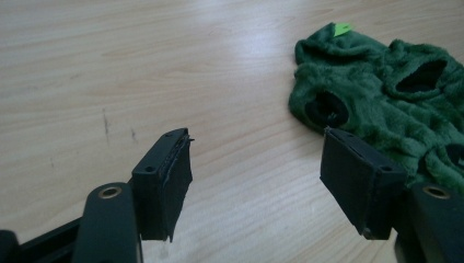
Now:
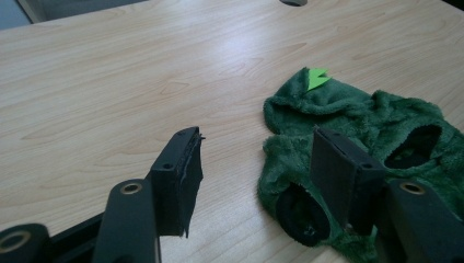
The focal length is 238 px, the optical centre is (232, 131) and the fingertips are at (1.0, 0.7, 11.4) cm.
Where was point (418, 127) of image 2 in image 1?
[427, 62]
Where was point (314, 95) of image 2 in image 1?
[339, 40]
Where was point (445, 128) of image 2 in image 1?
[450, 61]
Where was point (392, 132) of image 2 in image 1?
[404, 66]
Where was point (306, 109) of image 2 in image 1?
[332, 50]
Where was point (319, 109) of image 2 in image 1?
[342, 51]
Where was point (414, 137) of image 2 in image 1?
[423, 71]
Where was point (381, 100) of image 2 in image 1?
[397, 45]
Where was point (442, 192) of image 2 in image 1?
[443, 114]
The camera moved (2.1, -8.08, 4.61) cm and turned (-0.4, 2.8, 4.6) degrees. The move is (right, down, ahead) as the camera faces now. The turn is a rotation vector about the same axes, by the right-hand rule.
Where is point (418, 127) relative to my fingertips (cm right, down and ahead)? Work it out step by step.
Match in image 1: (427, 62)
Lens distortion: small
With the camera's turn undone = (427, 62) rotated by (0.4, -2.8, -4.6) degrees = (403, 48)
Parallax in y = 48 − 127 = -79 px
Pixels from centre = 48 − 131 = -83 px
Depth = (focal length × move down − pixels from centre × move ahead) ÷ parallax = (238 × (-8.08) − (-83) × 4.61) ÷ (-79) = (-1923.04 − (-382.63)) ÷ (-79) = -1540.41 ÷ (-79) = 19.5 cm
Right of the camera ≈ 15.4 cm
Down from the camera ≈ -0.3 cm
Offset = (right, down, depth) − fingertips = (15.4, -0.3, 19.5) − (1.0, 0.7, 11.4) = (14.4, -1.0, 8.1) cm
Would closing now pinch that exact spot? no
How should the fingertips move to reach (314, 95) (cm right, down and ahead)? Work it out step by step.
Match in image 1: (339, 40)
Lens distortion: small
With the camera's turn undone = (339, 40) rotated by (0.4, -2.8, -4.6) degrees = (318, 32)
Parallax in y = 32 − 95 = -63 px
Pixels from centre = 32 − 131 = -99 px
Depth = (focal length × move down − pixels from centre × move ahead) ÷ parallax = (238 × (-8.08) − (-99) × 4.61) ÷ (-63) = (-1923.04 − (-456.39)) ÷ (-63) = -1466.65 ÷ (-63) = 23.3 cm
Right of the camera = (x − centre x) × depth ÷ focal length = (314 − 232) × 23.3 ÷ 238 = 8.0 cm
Down from the camera = (y − centre y) × depth ÷ focal length = (95 − 131) × 23.3 ÷ 238 = -3.5 cm
Offset = (right, down, depth) − fingertips = (8.0, -3.5, 23.3) − (1.0, 0.7, 11.4) = (7.0, -4.2, 11.9) cm
Would closing now pinch that exact spot? no
